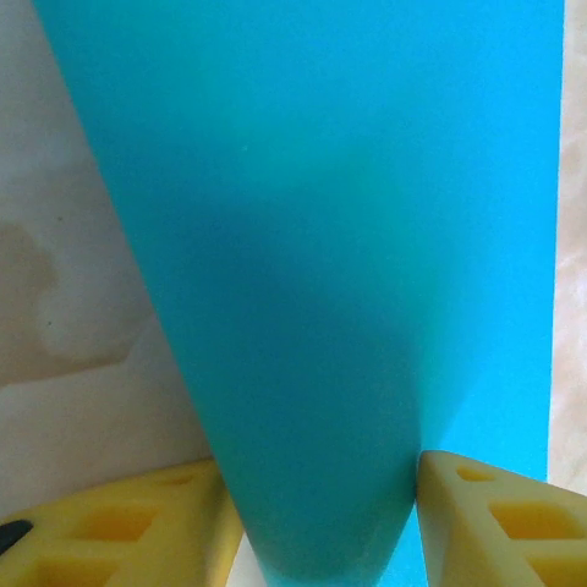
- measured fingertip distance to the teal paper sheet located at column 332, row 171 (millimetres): 57
